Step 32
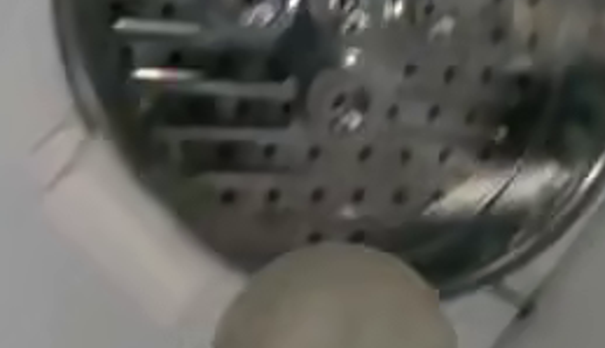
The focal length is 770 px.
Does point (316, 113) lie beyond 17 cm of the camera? yes
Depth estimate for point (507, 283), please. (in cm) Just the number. 63.2
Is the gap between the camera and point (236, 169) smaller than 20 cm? no
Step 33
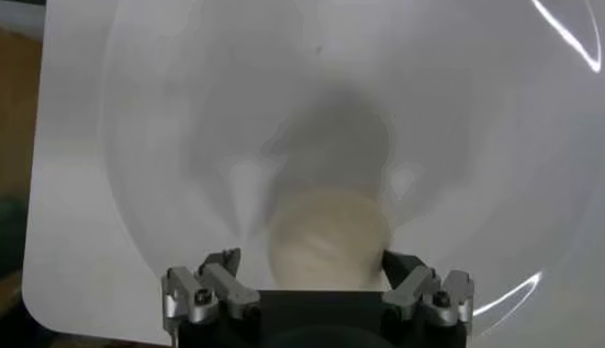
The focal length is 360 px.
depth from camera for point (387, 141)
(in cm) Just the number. 24.7
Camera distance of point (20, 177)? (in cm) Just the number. 98.1
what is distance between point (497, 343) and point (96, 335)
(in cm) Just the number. 29.4
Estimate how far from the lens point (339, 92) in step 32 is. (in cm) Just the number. 42.5
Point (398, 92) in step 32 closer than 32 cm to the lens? no
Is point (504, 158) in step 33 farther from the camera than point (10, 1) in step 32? no
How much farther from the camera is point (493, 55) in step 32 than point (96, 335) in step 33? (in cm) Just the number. 18.9
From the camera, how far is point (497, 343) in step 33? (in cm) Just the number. 26.9
